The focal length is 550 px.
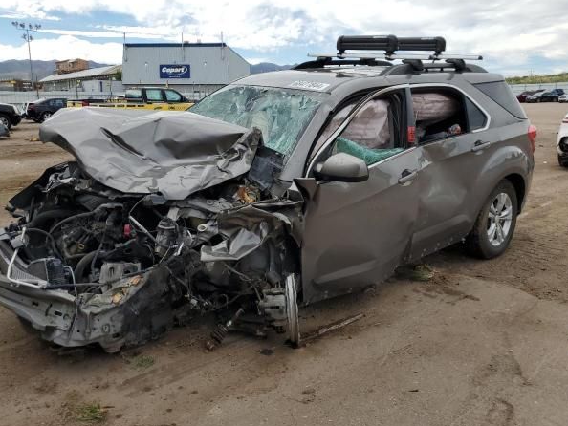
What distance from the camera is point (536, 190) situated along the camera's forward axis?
964cm

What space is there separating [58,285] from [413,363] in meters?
2.36

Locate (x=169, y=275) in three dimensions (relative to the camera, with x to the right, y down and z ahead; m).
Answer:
(-0.73, 0.40, 3.49)

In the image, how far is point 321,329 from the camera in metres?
4.23

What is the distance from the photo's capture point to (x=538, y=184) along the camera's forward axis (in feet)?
33.4

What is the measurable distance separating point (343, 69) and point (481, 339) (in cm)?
272

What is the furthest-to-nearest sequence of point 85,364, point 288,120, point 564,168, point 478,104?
point 564,168, point 478,104, point 288,120, point 85,364

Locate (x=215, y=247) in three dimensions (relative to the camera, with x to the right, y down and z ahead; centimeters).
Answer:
(-42, 21, 339)

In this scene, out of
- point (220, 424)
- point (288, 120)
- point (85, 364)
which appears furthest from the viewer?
point (288, 120)

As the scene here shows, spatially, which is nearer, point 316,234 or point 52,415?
point 52,415

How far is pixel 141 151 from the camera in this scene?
4.05 metres

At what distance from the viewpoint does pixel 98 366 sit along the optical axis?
141 inches

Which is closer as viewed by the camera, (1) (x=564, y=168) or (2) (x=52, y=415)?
(2) (x=52, y=415)

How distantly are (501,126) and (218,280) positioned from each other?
3.48 m

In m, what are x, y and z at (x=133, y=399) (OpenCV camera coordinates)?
(-0.89, 1.11, 3.25)

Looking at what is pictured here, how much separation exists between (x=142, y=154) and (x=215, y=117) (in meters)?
1.12

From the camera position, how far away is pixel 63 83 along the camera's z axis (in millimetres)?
74073

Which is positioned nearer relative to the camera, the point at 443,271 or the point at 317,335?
the point at 317,335

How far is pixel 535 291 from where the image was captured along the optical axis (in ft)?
16.7

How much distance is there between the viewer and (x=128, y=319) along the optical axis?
3.38m

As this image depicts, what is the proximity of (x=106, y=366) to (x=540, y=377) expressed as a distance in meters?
2.84

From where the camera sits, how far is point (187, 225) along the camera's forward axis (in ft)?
12.0

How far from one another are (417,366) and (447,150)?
2.00 m
